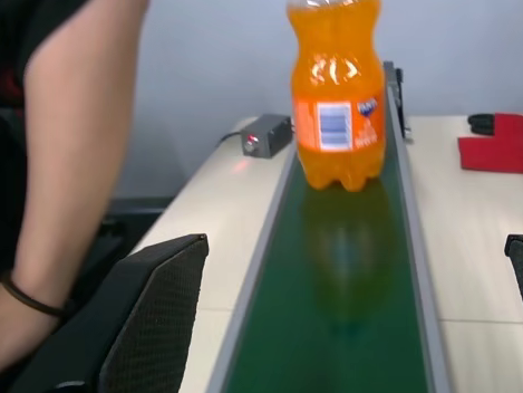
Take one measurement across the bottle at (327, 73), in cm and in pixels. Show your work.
True size ≈ 6.0 cm
Opposite edges: (292, 75), (382, 71)
Size in the image = √((382 − 292)² + (75 − 71)²) = 90 px
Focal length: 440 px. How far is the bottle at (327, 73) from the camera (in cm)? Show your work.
Distance from the camera = focal length × true size ÷ size in the image = 440 × 6.0 ÷ 90 = 29.3 cm
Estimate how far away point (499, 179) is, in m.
0.45
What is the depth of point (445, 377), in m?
0.17
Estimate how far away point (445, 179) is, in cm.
45.7
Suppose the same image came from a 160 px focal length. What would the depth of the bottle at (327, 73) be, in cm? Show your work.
Distance from the camera = focal length × true size ÷ size in the image = 160 × 6.0 ÷ 90 = 10.7 cm
